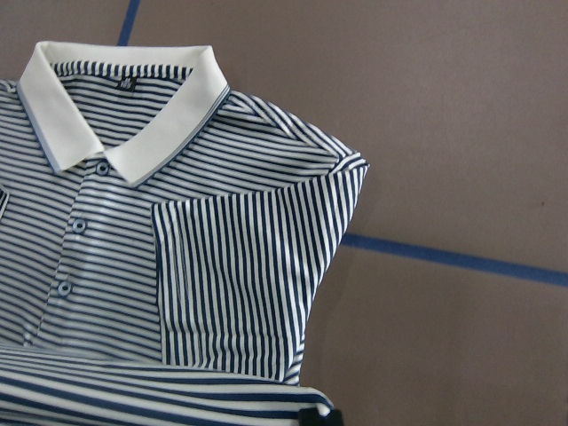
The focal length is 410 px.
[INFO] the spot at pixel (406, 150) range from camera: 32.2 centimeters
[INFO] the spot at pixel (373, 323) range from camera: 29.7 centimeters
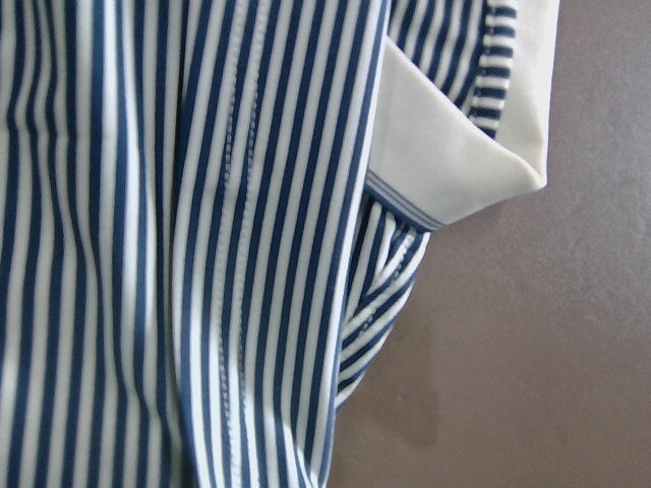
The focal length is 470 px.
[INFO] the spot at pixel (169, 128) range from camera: 13.2 centimeters
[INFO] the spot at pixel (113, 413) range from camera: 13.4 centimeters
